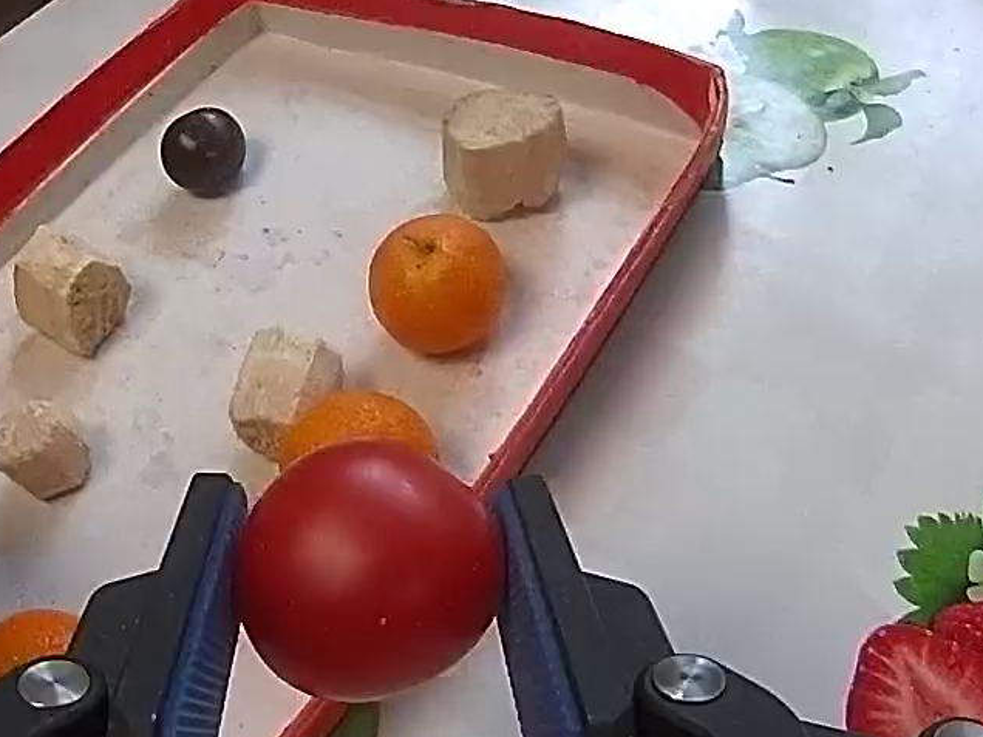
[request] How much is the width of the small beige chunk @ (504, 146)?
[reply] around 3.4 centimeters
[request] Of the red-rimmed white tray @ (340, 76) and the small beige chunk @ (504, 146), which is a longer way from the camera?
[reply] the red-rimmed white tray
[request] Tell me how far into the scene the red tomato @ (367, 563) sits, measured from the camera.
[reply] around 10.4 centimeters
